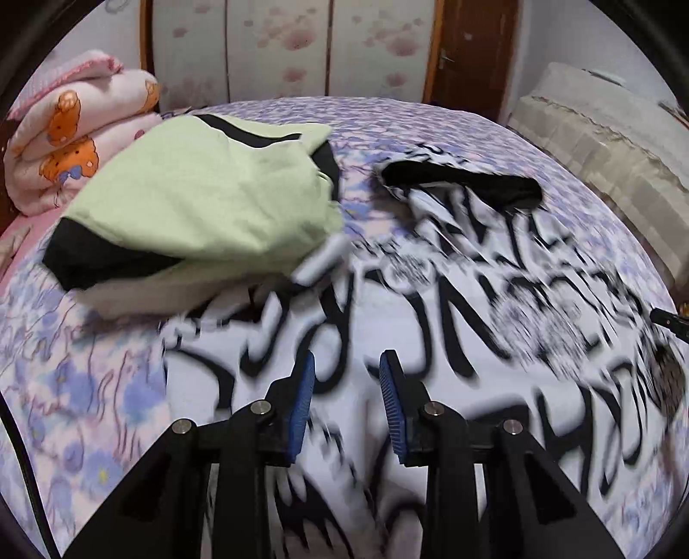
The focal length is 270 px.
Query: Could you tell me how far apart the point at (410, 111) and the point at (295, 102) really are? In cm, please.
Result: 46.0 cm
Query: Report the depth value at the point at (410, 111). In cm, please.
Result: 81.8 cm
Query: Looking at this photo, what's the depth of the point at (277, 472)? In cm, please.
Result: 12.3 cm
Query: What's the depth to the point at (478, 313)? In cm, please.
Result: 19.8 cm
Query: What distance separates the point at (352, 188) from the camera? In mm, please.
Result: 351 mm
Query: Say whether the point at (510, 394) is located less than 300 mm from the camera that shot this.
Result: Yes
